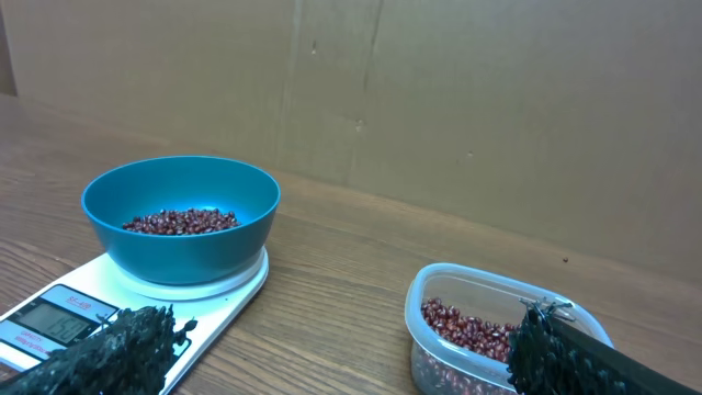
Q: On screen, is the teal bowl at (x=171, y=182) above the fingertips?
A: Yes
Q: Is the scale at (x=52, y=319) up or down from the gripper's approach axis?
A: Down
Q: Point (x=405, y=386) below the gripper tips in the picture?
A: Yes
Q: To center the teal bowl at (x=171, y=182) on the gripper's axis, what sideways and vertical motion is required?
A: Left 198 mm, down 79 mm
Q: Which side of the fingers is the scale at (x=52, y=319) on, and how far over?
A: Left 235 mm
